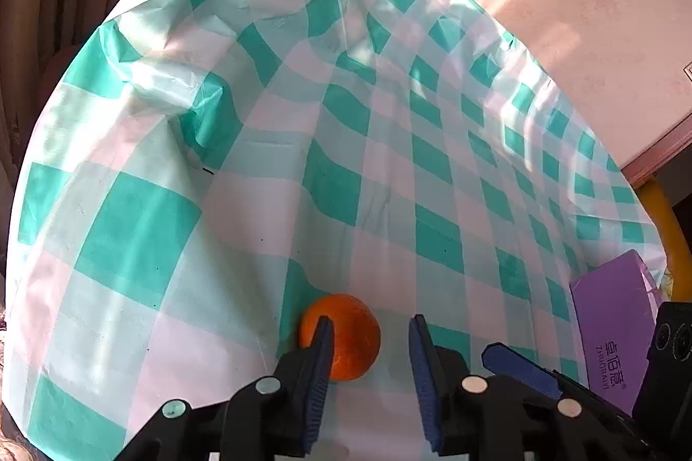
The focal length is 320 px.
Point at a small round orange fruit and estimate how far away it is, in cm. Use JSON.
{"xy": [355, 326], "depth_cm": 15.1}
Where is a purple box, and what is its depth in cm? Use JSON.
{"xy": [616, 300], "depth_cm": 34.2}
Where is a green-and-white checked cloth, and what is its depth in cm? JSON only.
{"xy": [292, 116], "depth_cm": 24.7}
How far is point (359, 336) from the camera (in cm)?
15.1
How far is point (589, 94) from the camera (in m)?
0.767
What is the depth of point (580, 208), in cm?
59.7
